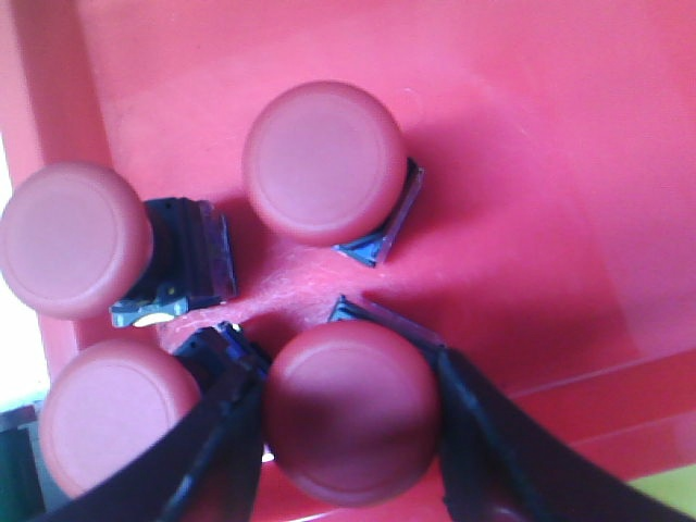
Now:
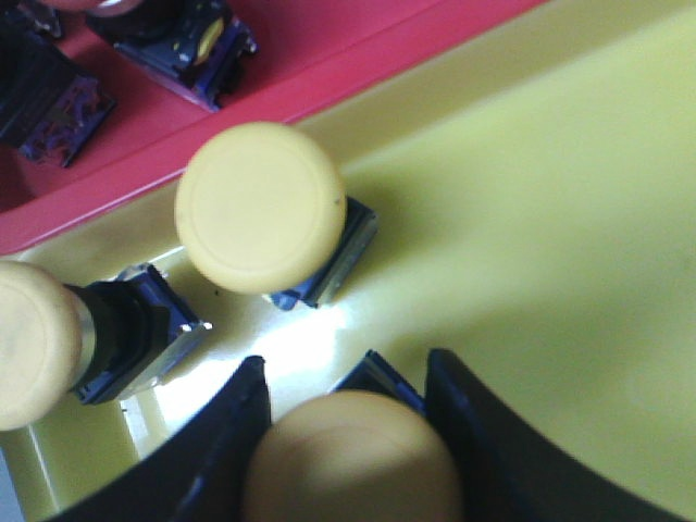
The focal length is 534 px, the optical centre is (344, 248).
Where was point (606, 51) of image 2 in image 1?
out of view
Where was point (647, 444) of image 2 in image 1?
out of view
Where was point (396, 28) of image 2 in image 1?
[647, 416]
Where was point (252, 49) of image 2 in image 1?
hidden
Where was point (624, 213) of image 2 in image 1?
out of view
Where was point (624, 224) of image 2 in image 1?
out of view
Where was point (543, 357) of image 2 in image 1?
out of view
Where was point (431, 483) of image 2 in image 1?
moved
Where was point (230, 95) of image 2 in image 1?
hidden
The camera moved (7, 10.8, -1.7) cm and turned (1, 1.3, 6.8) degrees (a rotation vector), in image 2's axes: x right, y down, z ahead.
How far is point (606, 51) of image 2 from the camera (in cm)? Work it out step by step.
Same point in image 1: out of view, so can't triangulate
Depth by eye: about 19.0 cm
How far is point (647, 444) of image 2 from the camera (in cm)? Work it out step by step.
Same point in image 1: out of view, so can't triangulate
Depth by eye: about 17.2 cm
